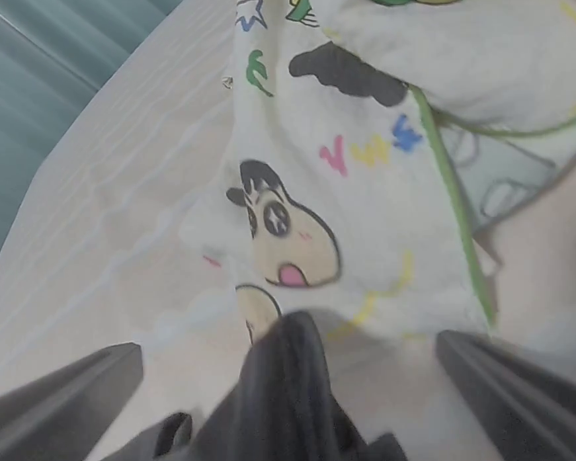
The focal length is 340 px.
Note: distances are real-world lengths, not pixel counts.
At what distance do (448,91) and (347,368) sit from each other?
0.273ft

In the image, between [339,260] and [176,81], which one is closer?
[339,260]

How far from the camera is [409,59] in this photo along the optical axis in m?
0.074

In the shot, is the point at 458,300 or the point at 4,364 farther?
the point at 4,364

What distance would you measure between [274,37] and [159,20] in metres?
1.340

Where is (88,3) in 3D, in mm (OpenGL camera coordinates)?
(-765, 833, -1000)

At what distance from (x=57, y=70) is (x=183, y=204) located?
4.730 feet

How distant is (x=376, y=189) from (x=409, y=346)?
0.158ft

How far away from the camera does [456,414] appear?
0.080 meters

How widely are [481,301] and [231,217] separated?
79 mm

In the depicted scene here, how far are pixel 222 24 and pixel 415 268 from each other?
406 millimetres

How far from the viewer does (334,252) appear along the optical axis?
8.6 centimetres

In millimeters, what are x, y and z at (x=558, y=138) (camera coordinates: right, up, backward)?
(65, 20, -67)

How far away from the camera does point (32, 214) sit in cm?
67.6

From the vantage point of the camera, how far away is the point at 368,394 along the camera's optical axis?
0.319 ft

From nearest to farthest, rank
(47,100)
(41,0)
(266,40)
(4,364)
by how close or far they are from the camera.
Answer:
1. (266,40)
2. (4,364)
3. (41,0)
4. (47,100)

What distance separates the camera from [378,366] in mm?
99

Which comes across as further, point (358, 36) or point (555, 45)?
point (358, 36)

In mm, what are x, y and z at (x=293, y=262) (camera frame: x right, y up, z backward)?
(2, -9, -93)

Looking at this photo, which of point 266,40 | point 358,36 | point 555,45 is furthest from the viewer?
point 266,40

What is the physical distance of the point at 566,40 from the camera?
0.190 ft

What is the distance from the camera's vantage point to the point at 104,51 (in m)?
1.158

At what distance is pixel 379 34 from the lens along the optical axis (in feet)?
0.251
